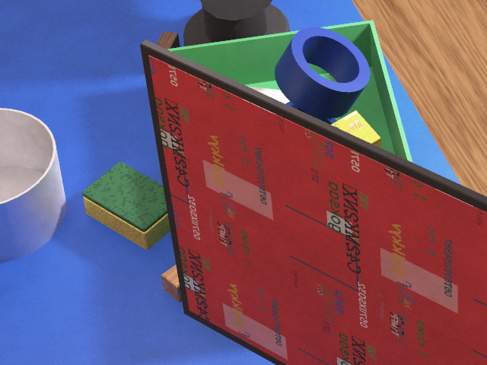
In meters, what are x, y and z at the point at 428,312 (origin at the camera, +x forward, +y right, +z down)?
(1.458, 0.159, 0.112)

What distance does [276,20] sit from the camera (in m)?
2.20

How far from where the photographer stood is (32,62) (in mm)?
2238

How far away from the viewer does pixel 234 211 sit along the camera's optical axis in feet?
5.12

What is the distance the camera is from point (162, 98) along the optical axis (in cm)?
152.3

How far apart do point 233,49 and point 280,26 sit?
0.10m

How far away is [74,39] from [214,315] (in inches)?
26.61

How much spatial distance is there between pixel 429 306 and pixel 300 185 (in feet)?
0.50

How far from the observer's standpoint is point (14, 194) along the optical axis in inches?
80.93

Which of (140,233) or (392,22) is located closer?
(140,233)

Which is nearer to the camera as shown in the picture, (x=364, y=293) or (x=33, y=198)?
(x=364, y=293)

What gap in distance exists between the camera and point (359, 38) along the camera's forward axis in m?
2.13

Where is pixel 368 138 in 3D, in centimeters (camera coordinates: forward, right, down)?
(193.1, 14.3, -5.1)

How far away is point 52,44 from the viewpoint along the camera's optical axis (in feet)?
7.42

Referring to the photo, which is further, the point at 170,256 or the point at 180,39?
the point at 180,39

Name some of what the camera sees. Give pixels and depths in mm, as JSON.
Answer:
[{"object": "sponge", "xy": [128, 204], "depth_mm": 1978}]

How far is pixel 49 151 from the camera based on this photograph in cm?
203.0

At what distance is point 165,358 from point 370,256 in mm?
458
